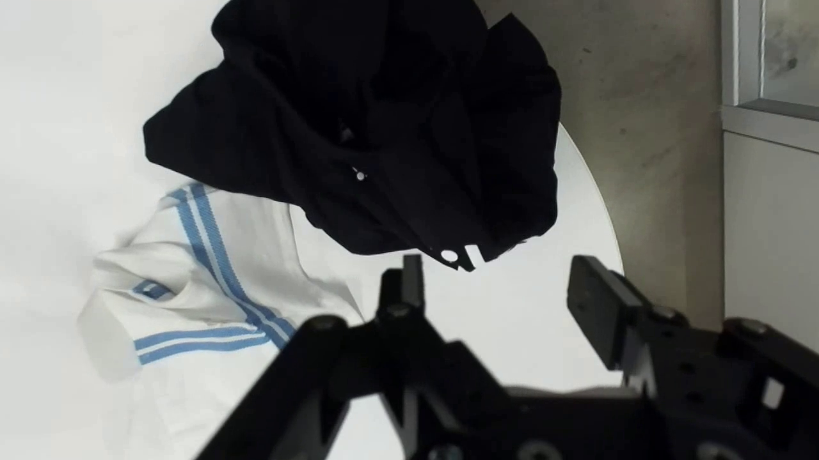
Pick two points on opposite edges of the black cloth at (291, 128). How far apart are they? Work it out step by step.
True span ≈ 31.5 cm
Edge pixels: (146, 123), (555, 138)
Span in the image = √((555 - 146)² + (138 - 123)²) = 409 px
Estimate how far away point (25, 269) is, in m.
0.41
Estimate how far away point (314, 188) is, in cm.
37.9
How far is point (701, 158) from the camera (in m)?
1.18
